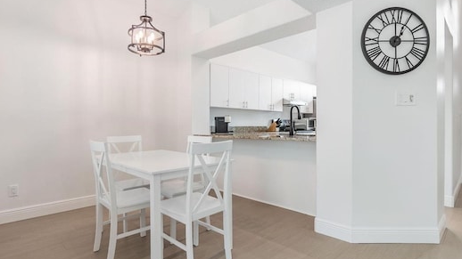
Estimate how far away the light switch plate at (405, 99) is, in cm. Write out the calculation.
Edge pixels: (395, 98), (415, 98)
Actual size ≈ 17.4 cm
Apparent size = 415 - 395 = 20 px
Focal length ≈ 260 px
Distance = focal length · actual size / apparent size = 260 · 17.4 / 20 = 226.2 cm
